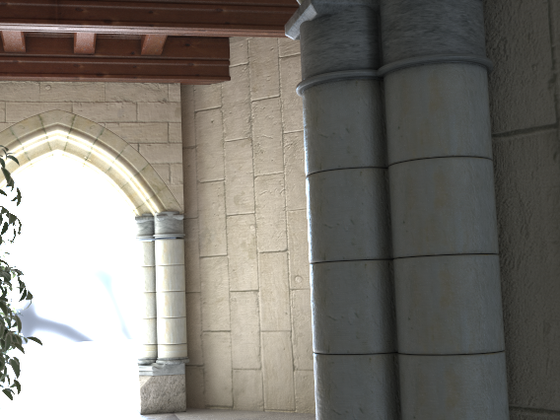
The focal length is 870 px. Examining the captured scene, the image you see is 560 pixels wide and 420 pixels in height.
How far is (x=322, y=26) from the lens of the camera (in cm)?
226

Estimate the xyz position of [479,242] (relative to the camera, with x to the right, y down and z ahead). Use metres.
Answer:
(0.47, 0.08, 2.08)

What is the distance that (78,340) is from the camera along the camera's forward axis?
9.27 m

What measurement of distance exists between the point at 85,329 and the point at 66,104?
9.10ft

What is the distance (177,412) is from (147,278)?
121 centimetres

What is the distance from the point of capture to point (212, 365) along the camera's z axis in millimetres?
7795

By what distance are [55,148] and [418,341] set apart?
6185 millimetres

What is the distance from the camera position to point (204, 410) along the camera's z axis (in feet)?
25.1

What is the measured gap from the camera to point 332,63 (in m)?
2.24

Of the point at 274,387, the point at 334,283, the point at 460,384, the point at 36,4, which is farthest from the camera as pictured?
the point at 274,387

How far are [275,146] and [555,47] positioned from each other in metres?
5.52

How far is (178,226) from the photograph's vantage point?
7770mm

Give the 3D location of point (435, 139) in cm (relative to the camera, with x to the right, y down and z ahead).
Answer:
(37, -17, 209)

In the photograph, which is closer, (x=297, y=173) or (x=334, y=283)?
(x=334, y=283)

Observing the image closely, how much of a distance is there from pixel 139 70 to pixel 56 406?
3302 mm

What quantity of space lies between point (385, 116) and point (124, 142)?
5755 mm

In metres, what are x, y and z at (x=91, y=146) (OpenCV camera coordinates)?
(-1.69, -0.57, 7.73)

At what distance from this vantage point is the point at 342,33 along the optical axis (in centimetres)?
224

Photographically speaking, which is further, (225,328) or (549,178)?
(225,328)

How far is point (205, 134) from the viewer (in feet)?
26.3

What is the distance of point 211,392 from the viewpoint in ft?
25.5

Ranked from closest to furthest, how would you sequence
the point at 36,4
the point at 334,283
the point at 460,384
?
the point at 460,384 → the point at 334,283 → the point at 36,4
